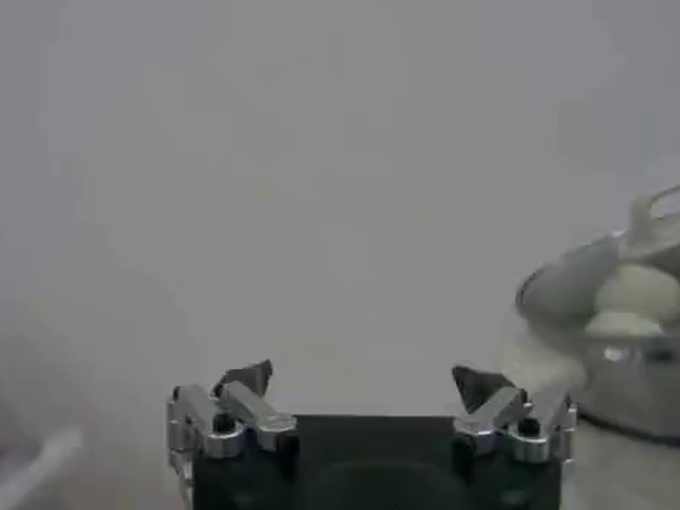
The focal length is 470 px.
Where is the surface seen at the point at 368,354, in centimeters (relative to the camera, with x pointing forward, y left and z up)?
(56.6, -3.4, -12.1)

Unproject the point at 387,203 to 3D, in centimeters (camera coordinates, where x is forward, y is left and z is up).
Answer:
(55.2, -5.7, 6.1)

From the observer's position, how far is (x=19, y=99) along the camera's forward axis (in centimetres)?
51.9

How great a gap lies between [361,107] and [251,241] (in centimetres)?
20.2

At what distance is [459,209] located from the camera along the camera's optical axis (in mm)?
556

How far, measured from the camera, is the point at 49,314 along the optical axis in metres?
0.543

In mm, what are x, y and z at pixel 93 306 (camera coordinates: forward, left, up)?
(544, 290, -61)

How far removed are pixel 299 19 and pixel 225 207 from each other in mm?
231

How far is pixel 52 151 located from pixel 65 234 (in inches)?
3.74

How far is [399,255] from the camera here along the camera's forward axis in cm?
55.8

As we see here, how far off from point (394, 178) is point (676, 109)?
1.173 feet

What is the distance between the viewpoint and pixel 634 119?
560 mm

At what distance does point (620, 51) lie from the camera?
0.554 metres

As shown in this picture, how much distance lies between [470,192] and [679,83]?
0.951 ft

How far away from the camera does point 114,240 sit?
53.9 cm

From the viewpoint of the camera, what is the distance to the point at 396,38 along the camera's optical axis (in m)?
0.536

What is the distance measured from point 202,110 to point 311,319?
0.273 meters

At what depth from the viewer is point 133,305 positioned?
21.52 inches
